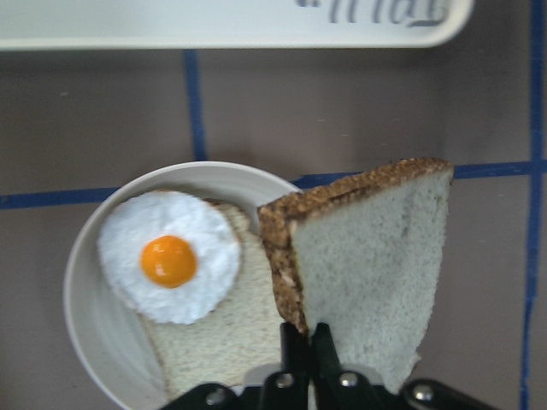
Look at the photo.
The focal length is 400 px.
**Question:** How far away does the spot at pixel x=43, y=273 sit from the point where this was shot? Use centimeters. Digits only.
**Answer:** 28.7

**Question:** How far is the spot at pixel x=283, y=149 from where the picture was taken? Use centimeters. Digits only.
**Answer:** 28.1

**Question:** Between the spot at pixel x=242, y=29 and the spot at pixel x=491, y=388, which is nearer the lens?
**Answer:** spot at pixel x=242, y=29

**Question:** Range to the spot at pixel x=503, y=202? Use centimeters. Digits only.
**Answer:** 29.4

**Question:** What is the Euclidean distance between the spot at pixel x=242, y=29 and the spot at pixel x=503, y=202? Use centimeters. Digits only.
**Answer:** 22.5

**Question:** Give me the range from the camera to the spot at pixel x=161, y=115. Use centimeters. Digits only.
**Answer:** 27.3

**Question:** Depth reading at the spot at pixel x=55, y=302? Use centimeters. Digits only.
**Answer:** 29.1

